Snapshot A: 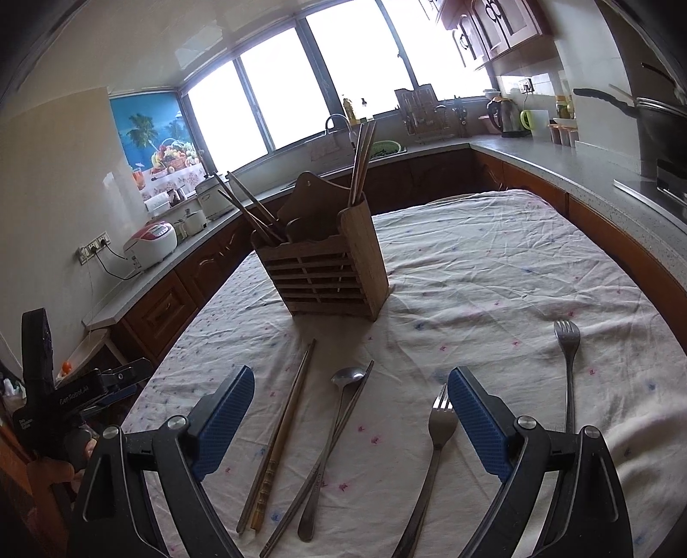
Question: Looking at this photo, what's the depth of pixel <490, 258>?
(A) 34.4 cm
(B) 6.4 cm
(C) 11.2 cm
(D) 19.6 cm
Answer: A

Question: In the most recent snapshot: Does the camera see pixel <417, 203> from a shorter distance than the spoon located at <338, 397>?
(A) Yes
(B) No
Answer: B

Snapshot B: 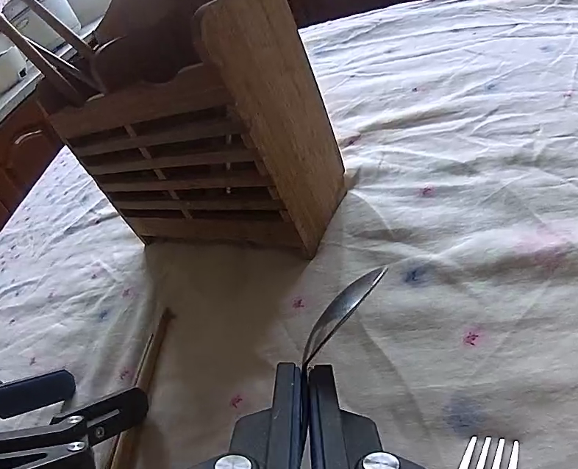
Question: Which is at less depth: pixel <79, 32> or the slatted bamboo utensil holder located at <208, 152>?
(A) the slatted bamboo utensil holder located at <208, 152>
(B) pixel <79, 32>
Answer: A

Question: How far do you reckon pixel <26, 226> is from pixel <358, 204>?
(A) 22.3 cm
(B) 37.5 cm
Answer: B

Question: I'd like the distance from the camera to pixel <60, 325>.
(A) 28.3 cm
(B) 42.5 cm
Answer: A

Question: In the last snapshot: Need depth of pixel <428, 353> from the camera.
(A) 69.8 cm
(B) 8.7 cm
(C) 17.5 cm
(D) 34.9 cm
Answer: C

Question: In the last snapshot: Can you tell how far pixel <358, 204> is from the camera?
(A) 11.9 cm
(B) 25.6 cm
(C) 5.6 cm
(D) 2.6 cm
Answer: B

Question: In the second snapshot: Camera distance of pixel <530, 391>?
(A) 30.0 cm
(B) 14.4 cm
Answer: B

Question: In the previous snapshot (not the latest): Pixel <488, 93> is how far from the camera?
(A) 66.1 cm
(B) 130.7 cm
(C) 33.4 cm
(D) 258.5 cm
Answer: B

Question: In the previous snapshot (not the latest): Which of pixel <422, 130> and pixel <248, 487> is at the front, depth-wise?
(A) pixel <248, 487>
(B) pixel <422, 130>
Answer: A

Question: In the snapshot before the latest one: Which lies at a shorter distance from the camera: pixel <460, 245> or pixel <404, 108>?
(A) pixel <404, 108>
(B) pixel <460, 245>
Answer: B

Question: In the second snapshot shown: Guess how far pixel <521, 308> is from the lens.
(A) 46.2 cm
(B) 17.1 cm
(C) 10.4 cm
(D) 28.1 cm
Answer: B

